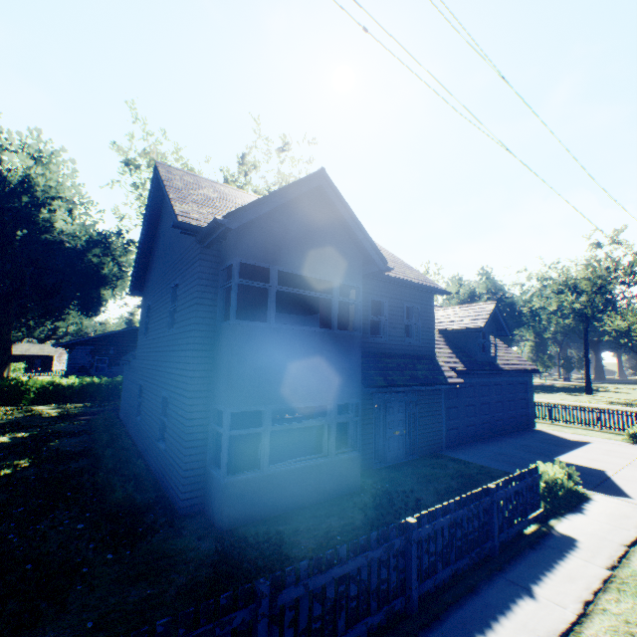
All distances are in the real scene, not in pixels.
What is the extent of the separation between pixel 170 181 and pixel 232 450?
8.91 meters

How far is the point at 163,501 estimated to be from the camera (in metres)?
8.02

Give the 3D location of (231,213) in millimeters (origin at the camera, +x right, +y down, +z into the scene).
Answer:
(-1908, -2300, 6977)

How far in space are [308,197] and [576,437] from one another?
18.6 meters

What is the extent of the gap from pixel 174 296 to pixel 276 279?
177 inches

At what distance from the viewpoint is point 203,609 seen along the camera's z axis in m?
3.08

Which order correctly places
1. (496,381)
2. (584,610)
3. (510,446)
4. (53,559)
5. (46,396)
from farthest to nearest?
(46,396) > (496,381) > (510,446) > (53,559) > (584,610)

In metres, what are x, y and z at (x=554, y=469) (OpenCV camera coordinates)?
(6.61, 4.22, 8.91)

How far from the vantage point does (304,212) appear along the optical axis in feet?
29.3

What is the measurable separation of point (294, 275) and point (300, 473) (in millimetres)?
6516

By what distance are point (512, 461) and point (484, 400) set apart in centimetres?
410

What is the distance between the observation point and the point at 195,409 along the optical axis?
7.83 metres

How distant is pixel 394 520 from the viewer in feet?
24.1

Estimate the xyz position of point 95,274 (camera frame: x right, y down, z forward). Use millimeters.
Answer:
(-22603, -4480, 32219)

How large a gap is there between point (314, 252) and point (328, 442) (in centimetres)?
532

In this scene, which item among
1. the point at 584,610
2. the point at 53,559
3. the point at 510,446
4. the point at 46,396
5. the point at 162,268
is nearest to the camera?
the point at 584,610

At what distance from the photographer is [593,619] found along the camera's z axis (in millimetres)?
4543

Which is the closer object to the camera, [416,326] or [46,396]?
[416,326]

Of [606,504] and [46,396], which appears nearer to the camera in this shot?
[606,504]

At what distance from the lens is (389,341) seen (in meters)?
12.2

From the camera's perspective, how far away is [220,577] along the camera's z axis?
208 inches

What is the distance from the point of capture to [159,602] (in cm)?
480

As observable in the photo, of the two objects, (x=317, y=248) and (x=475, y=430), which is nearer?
(x=317, y=248)
